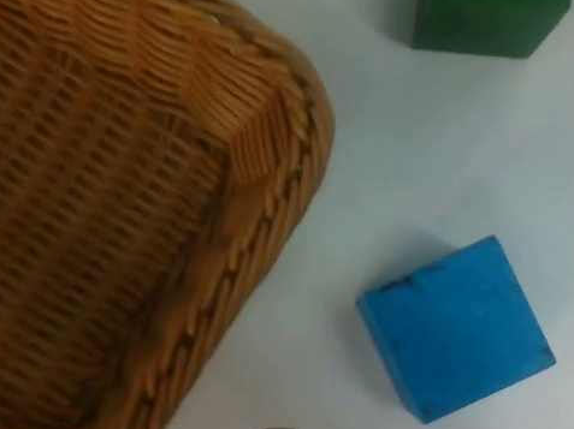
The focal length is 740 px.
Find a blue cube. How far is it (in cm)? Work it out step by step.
Position in the image: (455, 328)
Edge pixels: (425, 266), (486, 397)
Span in the image = √((486 - 425)² + (397 - 266)²) = 145 px
Actual span ≈ 4.8 cm
Depth = focal length × actual span / span in the image = 740 × 4.8 / 145 = 24.5 cm
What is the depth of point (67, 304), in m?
0.285
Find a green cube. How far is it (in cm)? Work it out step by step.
Position in the image: (491, 11)
Edge pixels: (415, 16), (562, 16)
Span in the image = 562 - 415 = 147 px
Actual span ≈ 5.5 cm
Depth = focal length × actual span / span in the image = 740 × 5.5 / 147 = 27.7 cm
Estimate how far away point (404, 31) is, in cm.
30.8
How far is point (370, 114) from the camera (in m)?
0.304
